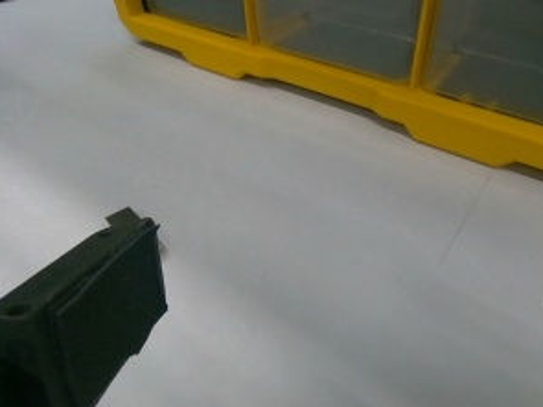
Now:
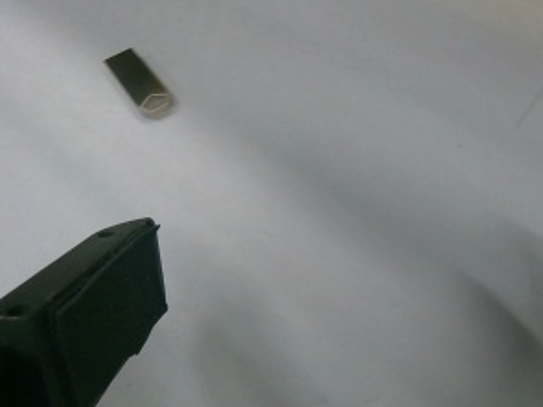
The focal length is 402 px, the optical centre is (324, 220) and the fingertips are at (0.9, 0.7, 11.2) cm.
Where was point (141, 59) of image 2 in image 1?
[137, 216]
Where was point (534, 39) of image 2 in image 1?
[447, 191]
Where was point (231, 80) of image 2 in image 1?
[213, 231]
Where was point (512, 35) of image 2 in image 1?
[431, 189]
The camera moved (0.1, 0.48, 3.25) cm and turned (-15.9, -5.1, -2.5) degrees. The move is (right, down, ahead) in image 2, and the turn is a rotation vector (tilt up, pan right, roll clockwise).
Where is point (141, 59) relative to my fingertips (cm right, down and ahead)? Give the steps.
Same point in image 1: (137, 216)
Lens distortion: small
With the camera's turn undone = (137, 216) rotated by (15.9, 5.1, 2.5) degrees = (175, 96)
Shift in y = 96 - 59 = 37 px
Pixels from centre = 96 - 220 = -124 px
Depth = (focal length · move down - pixels from centre · move ahead) / shift = (402 · 0.48 - (-124) · 3.25) / 37 = (192.96 - (-403)) / 37 = 595.96 / 37 = 16.1 cm
Right of the camera = (x - centre x) · depth / focal length = (141 - 324) · 16.1 / 402 = -7.3 cm
Down from the camera = (y - centre y) · depth / focal length = (59 - 220) · 16.1 / 402 = -6.4 cm
Offset = (right, down, depth) - fingertips = (-7.3, -6.4, 16.1) - (0.9, 0.7, 11.2) = (-8.2, -7.1, 4.9) cm
Between the fingers? no
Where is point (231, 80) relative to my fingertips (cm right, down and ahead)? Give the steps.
Same point in image 1: (213, 231)
Lens distortion: small
With the camera's turn undone = (213, 231) rotated by (15.9, 5.1, 2.5) degrees = (250, 114)
Shift in y = 114 - 80 = 34 px
Pixels from centre = 114 - 220 = -106 px
Depth = (focal length · move down - pixels from centre · move ahead) / shift = (402 · 0.48 - (-106) · 3.25) / 34 = (192.96 - (-344.5)) / 34 = 537.46 / 34 = 15.8 cm
Right of the camera = (x - centre x) · depth / focal length = (231 - 324) · 15.8 / 402 = -3.7 cm
Down from the camera = (y - centre y) · depth / focal length = (80 - 220) · 15.8 / 402 = -5.5 cm
Offset = (right, down, depth) - fingertips = (-3.7, -5.5, 15.8) - (0.9, 0.7, 11.2) = (-4.6, -6.2, 4.6) cm
Between the fingers? no
